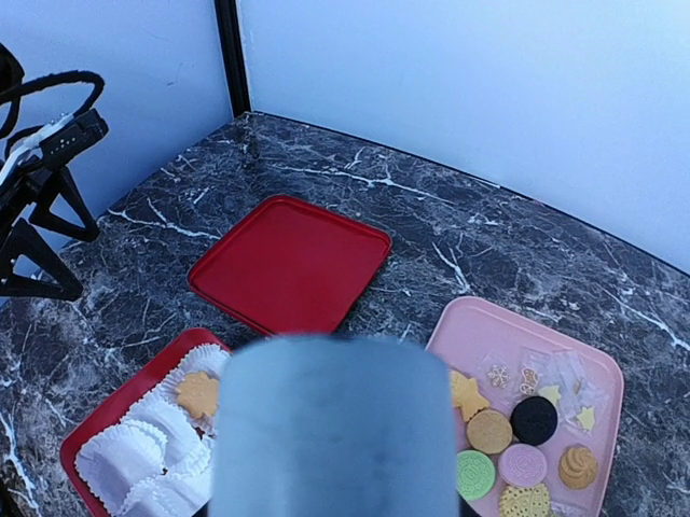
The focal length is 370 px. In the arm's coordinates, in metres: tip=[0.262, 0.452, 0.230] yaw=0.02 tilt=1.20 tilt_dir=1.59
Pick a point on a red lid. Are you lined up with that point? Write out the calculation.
Red lid: at (288, 271)
Where the gripper would land if lowered straight down: (336, 507)
Offset right in the picture ≈ -0.055 m
Offset up in the picture ≈ 0.247 m
Picture right, in the arm's axes = (cos(yaw), sin(yaw)) = (cos(0.02), sin(0.02)) = (1.000, 0.020)
Picture up, in the arm's axes = (-sin(yaw), cos(yaw)) = (-0.020, 1.000)
Move = offset right * picture right + offset up * picture up = -0.055 * (1.000, 0.020) + 0.247 * (-0.020, 1.000) = (-0.060, 0.246) m
New position = tip + move = (0.262, 0.452) + (-0.060, 0.246) = (0.202, 0.698) m
Length of the move = sqrt((-0.060)^2 + 0.246^2) = 0.253 m
Lined up (within 0.02 m)? 0.253 >= 0.02, so no
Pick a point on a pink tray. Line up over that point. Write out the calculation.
Pink tray: at (472, 329)
Where the gripper would land if lowered straight down: (336, 507)
Offset right in the picture ≈ 0.139 m
Offset up in the picture ≈ 0.166 m
Picture right, in the arm's axes = (cos(yaw), sin(yaw)) = (cos(0.02), sin(0.02)) = (1.000, 0.020)
Picture up, in the arm's axes = (-sin(yaw), cos(yaw)) = (-0.020, 1.000)
Move = offset right * picture right + offset up * picture up = 0.139 * (1.000, 0.020) + 0.166 * (-0.020, 1.000) = (0.136, 0.169) m
New position = tip + move = (0.262, 0.452) + (0.136, 0.169) = (0.398, 0.621) m
Length of the move = sqrt(0.136^2 + 0.169^2) = 0.217 m
Lined up before the move (within 0.02 m)? 0.217 >= 0.02, so no
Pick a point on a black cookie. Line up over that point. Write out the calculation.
Black cookie: at (535, 417)
Where the gripper would land if lowered straight down: (336, 507)
Offset right in the picture ≈ 0.178 m
Offset up in the picture ≈ 0.061 m
Picture right, in the arm's axes = (cos(yaw), sin(yaw)) = (cos(0.02), sin(0.02)) = (1.000, 0.020)
Picture up, in the arm's axes = (-sin(yaw), cos(yaw)) = (-0.020, 1.000)
Move = offset right * picture right + offset up * picture up = 0.178 * (1.000, 0.020) + 0.061 * (-0.020, 1.000) = (0.177, 0.065) m
New position = tip + move = (0.262, 0.452) + (0.177, 0.065) = (0.439, 0.517) m
Length of the move = sqrt(0.177^2 + 0.065^2) = 0.189 m
Lined up before the move (within 0.02 m)? 0.189 >= 0.02, so no
